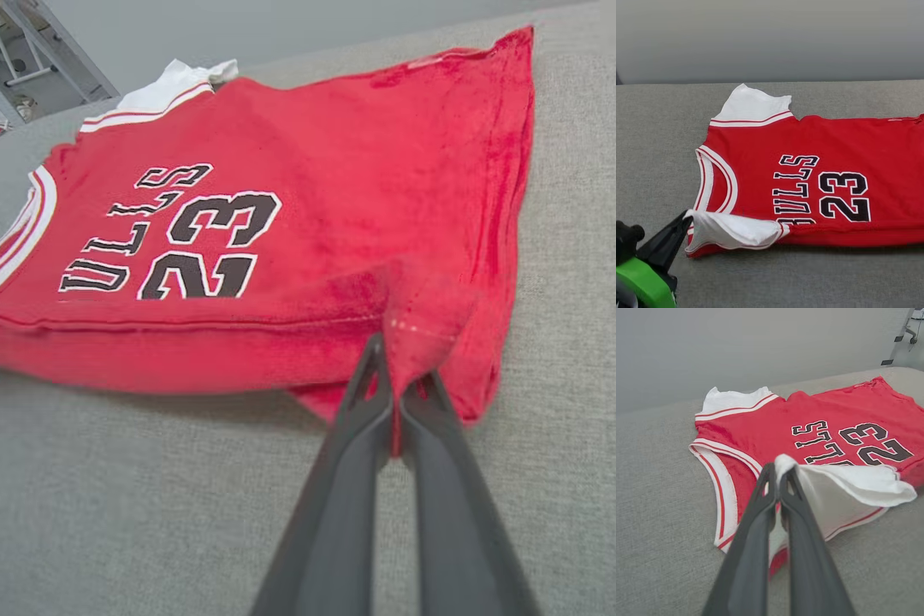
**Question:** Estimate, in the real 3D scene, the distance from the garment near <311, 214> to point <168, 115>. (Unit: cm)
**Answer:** 22.7 cm

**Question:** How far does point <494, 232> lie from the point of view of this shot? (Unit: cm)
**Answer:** 19.2 cm

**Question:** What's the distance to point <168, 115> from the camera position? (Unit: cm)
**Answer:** 39.7 cm

